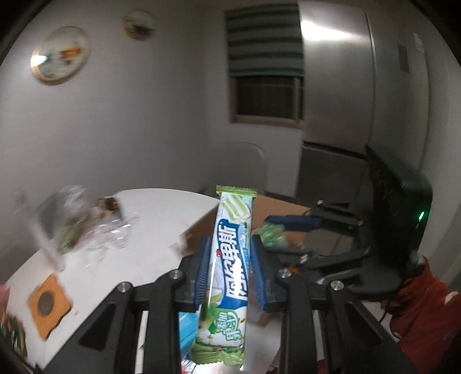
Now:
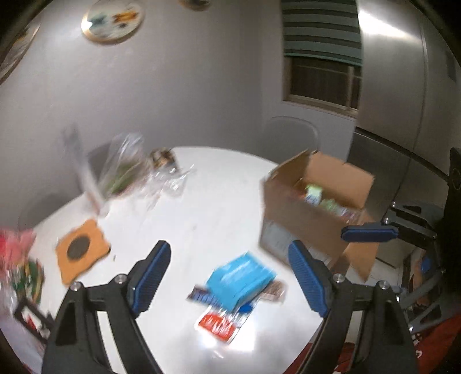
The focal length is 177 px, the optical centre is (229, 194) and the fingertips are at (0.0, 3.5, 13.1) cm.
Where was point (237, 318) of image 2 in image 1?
[187, 364]
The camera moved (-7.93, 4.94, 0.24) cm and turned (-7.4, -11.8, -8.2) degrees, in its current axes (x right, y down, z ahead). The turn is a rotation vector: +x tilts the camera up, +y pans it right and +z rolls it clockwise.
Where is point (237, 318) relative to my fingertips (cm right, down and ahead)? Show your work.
Same point in image 1: (187, 364)
Lens distortion: too large to triangulate
Estimated depth ≈ 23.9 cm
Right of the camera ≈ 1.3 cm
Down from the camera ≈ 20.4 cm
Offset = (right, down, depth) − fingertips = (1.3, 20.4, 23.9) − (0.0, 3.5, 13.1) = (1.3, 16.9, 10.8) cm
Between the fingers? no
